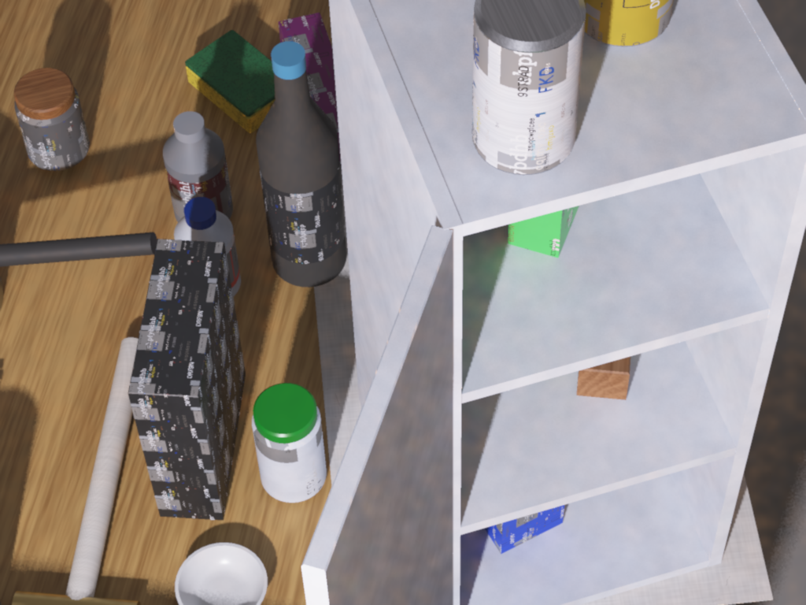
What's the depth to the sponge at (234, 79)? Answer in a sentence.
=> It's roughly 2.02 metres from the lens.
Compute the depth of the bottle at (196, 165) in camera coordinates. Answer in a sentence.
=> I'd estimate 1.86 metres.
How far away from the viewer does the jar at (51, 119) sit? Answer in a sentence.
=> It's roughly 1.93 metres from the lens.
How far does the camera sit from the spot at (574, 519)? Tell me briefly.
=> Maybe 1.73 metres.
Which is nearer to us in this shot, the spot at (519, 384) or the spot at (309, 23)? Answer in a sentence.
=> The spot at (519, 384) is closer to the camera.
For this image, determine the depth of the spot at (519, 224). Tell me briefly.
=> Close to 1.40 metres.
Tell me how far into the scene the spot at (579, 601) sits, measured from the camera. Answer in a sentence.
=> The spot at (579, 601) sits about 1.69 metres away.
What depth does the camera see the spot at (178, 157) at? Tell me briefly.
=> About 1.86 metres from the camera.
